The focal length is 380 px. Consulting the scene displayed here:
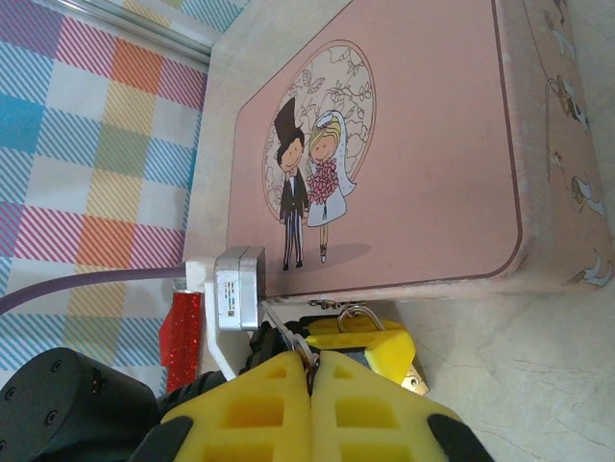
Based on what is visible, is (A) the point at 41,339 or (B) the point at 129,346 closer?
(A) the point at 41,339

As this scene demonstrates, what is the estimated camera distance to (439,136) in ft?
0.511

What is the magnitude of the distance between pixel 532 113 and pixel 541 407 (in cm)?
14.4

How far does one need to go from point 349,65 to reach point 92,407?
0.730 ft

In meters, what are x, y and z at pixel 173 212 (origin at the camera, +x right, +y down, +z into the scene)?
(-0.260, -0.040, 0.756)

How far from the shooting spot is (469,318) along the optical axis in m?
0.225

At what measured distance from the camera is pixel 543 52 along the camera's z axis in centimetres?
16.1

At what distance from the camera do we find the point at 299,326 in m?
0.245

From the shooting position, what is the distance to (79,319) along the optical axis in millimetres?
646

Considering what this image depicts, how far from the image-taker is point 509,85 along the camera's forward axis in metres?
0.134

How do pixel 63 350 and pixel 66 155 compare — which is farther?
pixel 66 155

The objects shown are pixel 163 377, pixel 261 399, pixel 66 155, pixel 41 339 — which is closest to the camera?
pixel 261 399

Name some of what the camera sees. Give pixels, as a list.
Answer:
- silver key [289,332]
- small brass padlock [415,382]

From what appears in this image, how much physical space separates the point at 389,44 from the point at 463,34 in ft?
0.152

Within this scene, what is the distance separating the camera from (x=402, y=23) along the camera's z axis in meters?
0.186

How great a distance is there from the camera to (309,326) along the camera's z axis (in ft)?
0.801

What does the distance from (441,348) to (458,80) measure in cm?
16.1

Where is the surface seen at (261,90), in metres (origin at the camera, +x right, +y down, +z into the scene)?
(-0.034, -0.116, 0.310)
